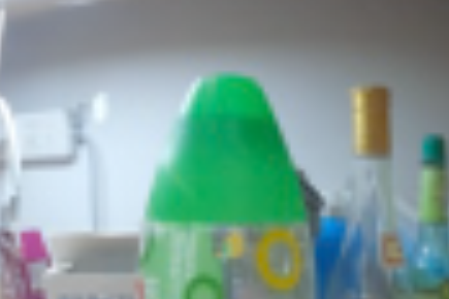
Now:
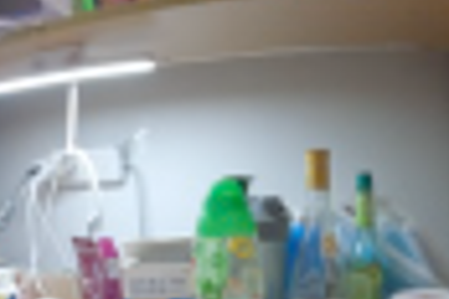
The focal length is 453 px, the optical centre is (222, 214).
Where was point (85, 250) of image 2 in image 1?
[5, 247]
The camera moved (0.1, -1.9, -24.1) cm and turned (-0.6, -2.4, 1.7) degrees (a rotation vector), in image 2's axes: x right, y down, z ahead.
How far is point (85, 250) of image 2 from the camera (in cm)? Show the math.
Match in image 1: (5, 247)
Lens distortion: too large to triangulate
Depth ≈ 72.4 cm
